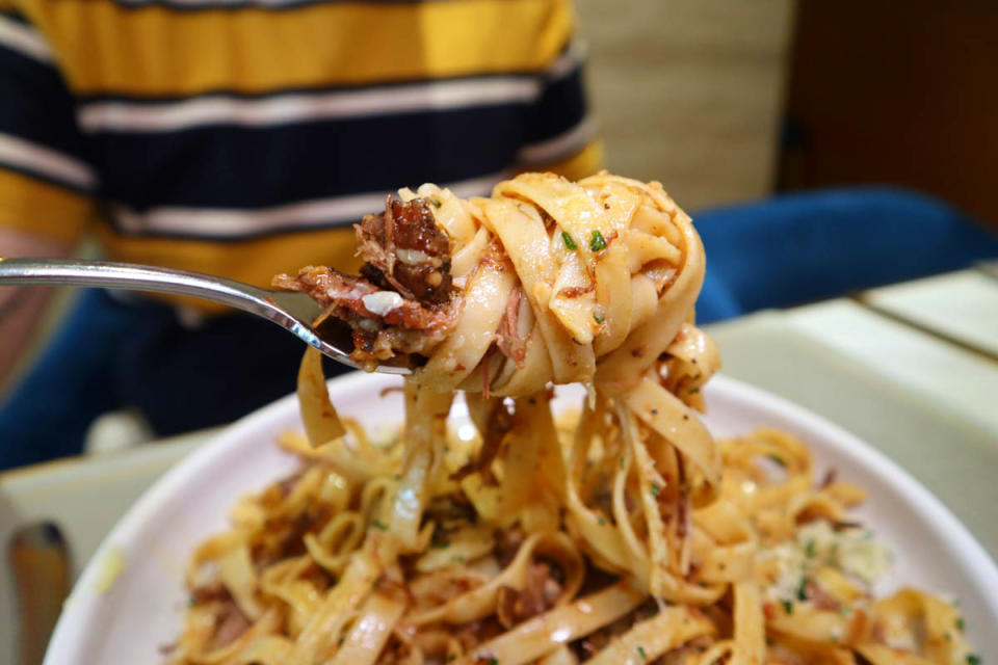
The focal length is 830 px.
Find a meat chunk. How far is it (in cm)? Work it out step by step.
Pixel: (388, 284)
Opposite edges: (352, 356), (434, 217)
Size in the image = sqrt((434 - 352)^2 + (356 - 217)^2) = 161 px
Actual size: about 2.8 cm
Distance = focal length * actual size / size in the image = 830 * 2.8 / 161 = 14.4 cm
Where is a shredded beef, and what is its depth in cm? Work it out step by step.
Pixel: (406, 250)
Opposite edges: (382, 214), (442, 303)
Size in the image = sqrt((442 - 382)^2 + (303 - 214)^2) = 107 px
Actual size: about 1.9 cm
Distance = focal length * actual size / size in the image = 830 * 1.9 / 107 = 14.7 cm
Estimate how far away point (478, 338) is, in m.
0.15
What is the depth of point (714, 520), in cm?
19.8
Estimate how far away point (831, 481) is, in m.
0.22
